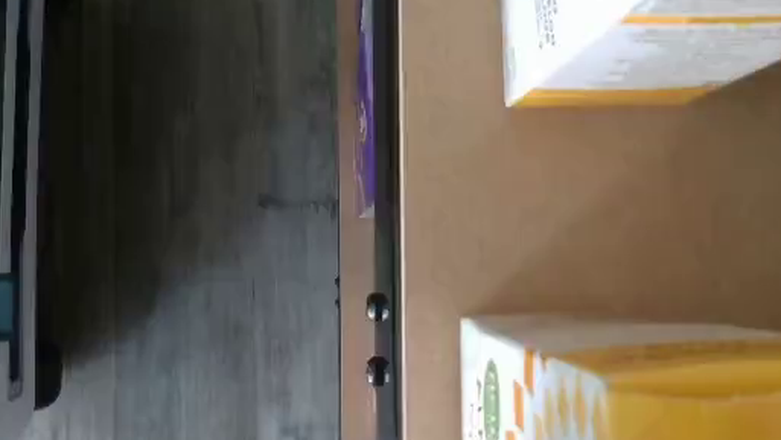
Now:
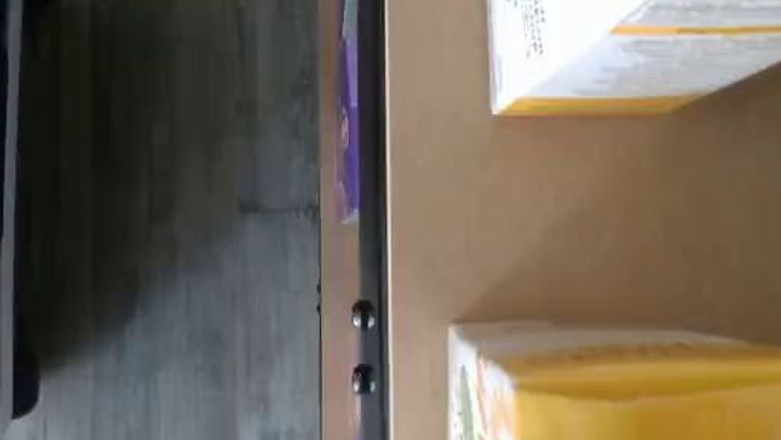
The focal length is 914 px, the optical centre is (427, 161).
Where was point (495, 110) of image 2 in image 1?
[508, 102]
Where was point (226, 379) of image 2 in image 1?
[246, 372]
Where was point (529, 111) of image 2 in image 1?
[542, 103]
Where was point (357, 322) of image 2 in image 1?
[371, 314]
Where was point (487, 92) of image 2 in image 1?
[501, 84]
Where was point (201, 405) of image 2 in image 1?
[222, 398]
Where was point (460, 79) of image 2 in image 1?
[473, 72]
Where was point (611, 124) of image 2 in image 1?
[626, 116]
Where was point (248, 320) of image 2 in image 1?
[268, 313]
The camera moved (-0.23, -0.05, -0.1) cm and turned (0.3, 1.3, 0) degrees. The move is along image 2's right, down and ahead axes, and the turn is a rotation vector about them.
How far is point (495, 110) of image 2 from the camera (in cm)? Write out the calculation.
In image 1: (508, 102)
Lens distortion: small
Corrected for the turn = (508, 102) rotated by (-0.3, -1.3, 0) degrees = (487, 107)
Disparity in x = 487 - 495 = -8 px, too small to triangulate
Depth by eye ≈ 25.8 cm
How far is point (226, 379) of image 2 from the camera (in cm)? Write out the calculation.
In image 1: (246, 372)
Lens distortion: small
Corrected for the turn = (246, 372) rotated by (-0.3, -1.3, 0) degrees = (224, 378)
Disparity in x = 224 - 226 = -2 px, too small to triangulate
Depth by eye ≈ 95.4 cm
